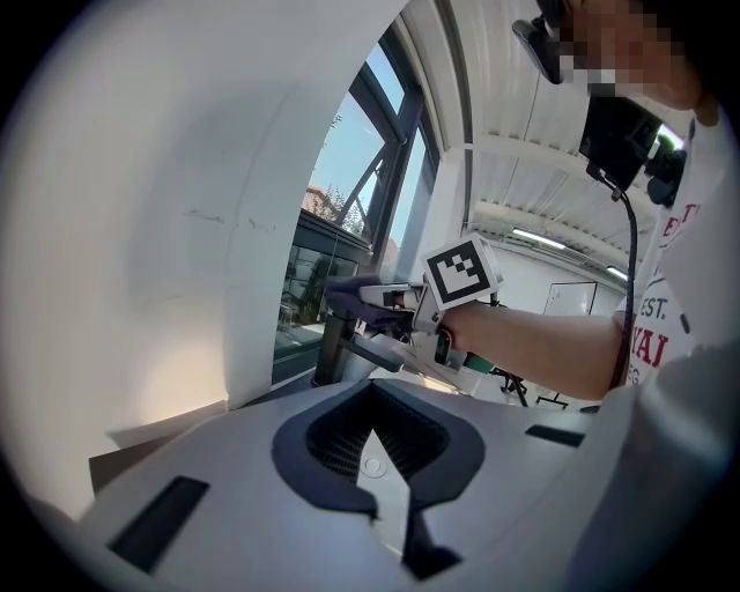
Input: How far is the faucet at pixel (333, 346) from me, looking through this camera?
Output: Depth: 30.8 cm.
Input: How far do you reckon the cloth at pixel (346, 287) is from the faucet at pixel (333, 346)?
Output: About 11.1 cm.
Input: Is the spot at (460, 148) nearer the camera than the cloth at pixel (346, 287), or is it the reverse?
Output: Going with the cloth at pixel (346, 287).
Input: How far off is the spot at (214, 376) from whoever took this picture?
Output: Somewhere near 19.7 cm.
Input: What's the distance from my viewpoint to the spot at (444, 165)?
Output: Approximately 166.0 cm.
